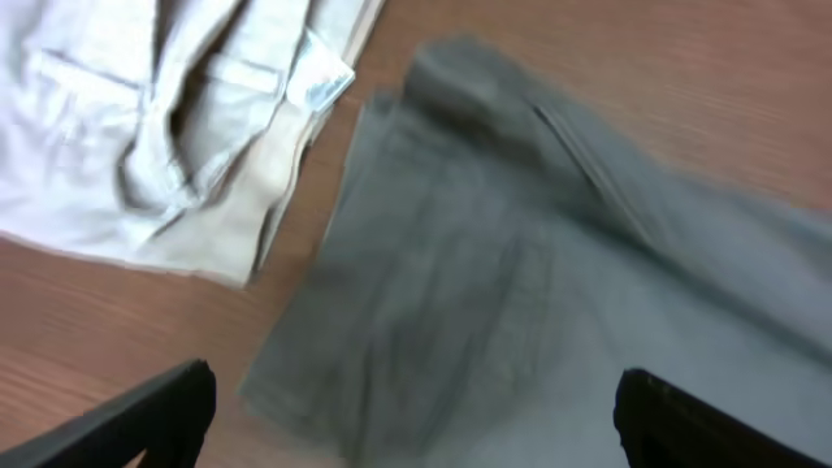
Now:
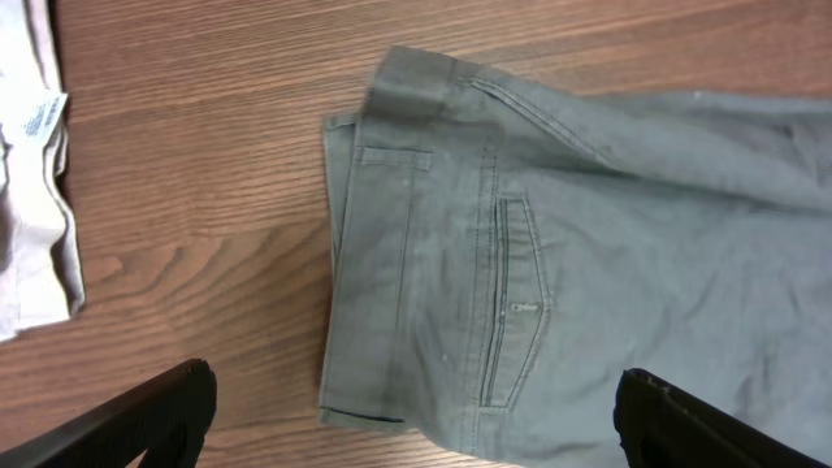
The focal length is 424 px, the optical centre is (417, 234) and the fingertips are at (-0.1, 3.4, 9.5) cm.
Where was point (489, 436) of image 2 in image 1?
out of view
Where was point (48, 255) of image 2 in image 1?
[263, 214]
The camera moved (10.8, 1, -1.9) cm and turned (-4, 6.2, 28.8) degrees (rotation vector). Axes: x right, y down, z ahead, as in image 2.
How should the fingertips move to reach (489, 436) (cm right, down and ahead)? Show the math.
In image 1: out of view, so can't triangulate
Depth by eye ≈ 28.1 cm
Right of the camera = (x - centre x) * depth / focal length = (489 - 417) * 28.1 / 424 = 4.8 cm
Down from the camera = (y - centre y) * depth / focal length = (436 - 234) * 28.1 / 424 = 13.4 cm
Offset = (right, down, depth) - fingertips = (4.8, 13.4, 28.1) - (-0.1, 3.4, 9.5) = (4.9, 10.0, 18.6) cm
If I closed now, would that point be between the fingertips? no
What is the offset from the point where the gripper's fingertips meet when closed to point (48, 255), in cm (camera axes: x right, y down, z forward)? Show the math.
In image 1: (263, 214)
Lens distortion: small
Without the rotation = (263, 214) rotated by (4, -6.2, -28.8) degrees = (213, 276)
Disparity in x = 213 - 48 = 165 px
Pixels from centre = 213 - 417 = -204 px
Depth = (focal length * move right - pixels from centre * move ahead) / disparity = (424 * 10.8 - (-204) * (-1.9)) / 165 = (4579.2 - 387.6) / 165 = 4191.6 / 165 = 25.4 cm
Right of the camera ≈ -22.5 cm
Down from the camera ≈ 1.2 cm
Offset = (right, down, depth) - fingertips = (-22.5, 1.2, 25.4) - (-0.1, 3.4, 9.5) = (-22.4, -2.2, 15.9) cm
If I closed now, would that point be between the fingertips? no
